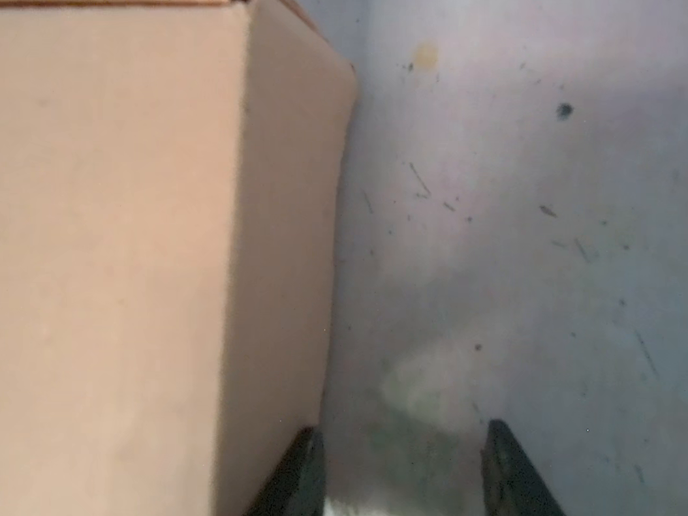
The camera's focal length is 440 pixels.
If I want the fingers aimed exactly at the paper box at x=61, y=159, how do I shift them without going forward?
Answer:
left: 5.6 cm, then up: 5.9 cm
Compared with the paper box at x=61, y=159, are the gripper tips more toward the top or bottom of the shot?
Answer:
bottom
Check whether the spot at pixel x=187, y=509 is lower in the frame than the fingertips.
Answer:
yes
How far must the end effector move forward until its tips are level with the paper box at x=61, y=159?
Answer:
0.8 cm
